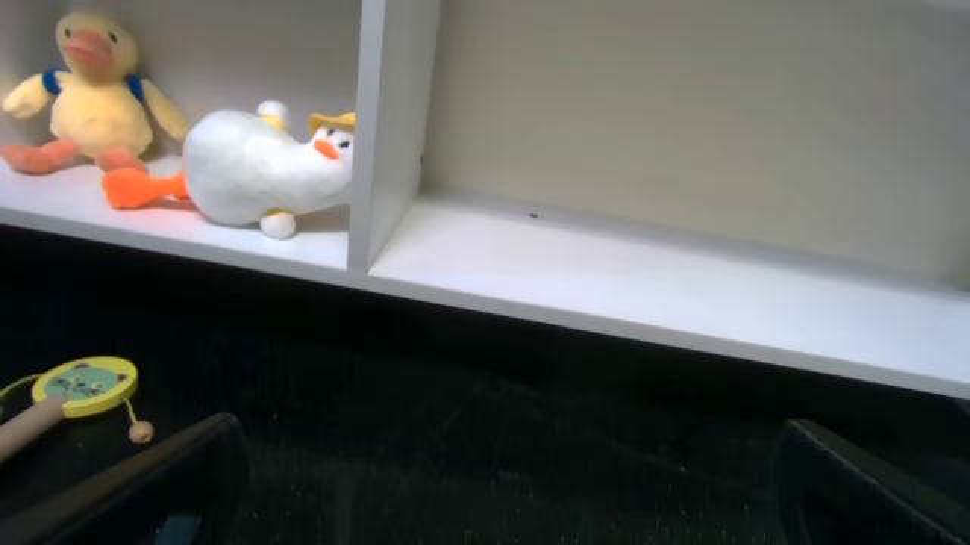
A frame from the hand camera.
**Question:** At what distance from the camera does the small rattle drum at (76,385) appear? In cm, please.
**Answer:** 29 centimeters

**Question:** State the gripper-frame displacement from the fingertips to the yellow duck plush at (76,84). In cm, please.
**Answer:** left: 31 centimeters, then up: 3 centimeters, then forward: 32 centimeters

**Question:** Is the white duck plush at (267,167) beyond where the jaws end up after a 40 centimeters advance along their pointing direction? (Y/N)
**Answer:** N

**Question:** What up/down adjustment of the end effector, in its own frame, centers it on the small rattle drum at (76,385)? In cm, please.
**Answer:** down: 12 centimeters

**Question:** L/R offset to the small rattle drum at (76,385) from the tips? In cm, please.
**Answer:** left: 24 centimeters

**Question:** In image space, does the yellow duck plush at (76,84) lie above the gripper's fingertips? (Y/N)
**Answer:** Y

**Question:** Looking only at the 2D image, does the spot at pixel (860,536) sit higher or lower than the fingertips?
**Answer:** lower

